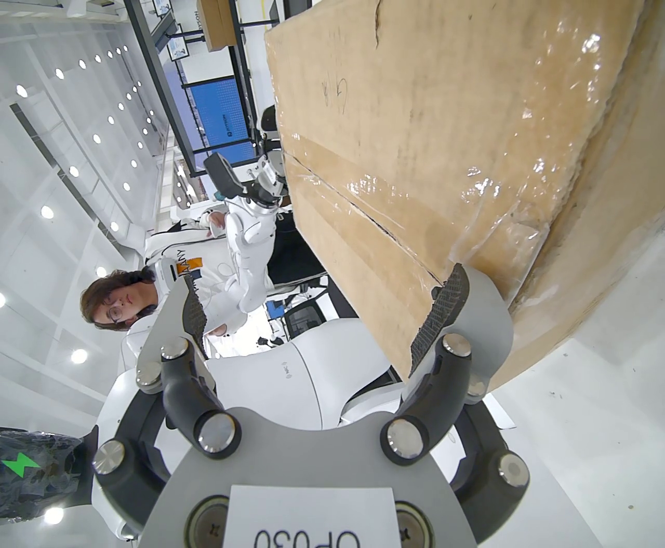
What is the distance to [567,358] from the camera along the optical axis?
214mm

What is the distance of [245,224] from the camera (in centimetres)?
54.0

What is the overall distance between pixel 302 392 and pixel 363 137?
1.602ft

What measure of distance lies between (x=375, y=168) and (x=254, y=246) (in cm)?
49.3

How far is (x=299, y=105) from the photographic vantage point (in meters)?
0.229

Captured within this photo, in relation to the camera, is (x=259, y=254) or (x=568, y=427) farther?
(x=259, y=254)

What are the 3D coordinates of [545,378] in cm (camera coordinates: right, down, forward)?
(24.3, 12.0, 24.4)

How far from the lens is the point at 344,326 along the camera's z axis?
60.4 centimetres

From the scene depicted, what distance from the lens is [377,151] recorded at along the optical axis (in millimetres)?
152

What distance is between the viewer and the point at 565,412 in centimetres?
23.0

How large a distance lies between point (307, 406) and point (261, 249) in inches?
14.71

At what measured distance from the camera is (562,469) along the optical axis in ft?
0.802

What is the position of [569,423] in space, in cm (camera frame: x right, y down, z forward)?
(26.2, 16.4, 22.8)

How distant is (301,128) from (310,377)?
46.4cm

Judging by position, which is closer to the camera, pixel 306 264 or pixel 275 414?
pixel 275 414

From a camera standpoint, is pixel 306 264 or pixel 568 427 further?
pixel 306 264

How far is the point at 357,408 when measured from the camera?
469mm

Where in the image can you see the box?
(416, 154)
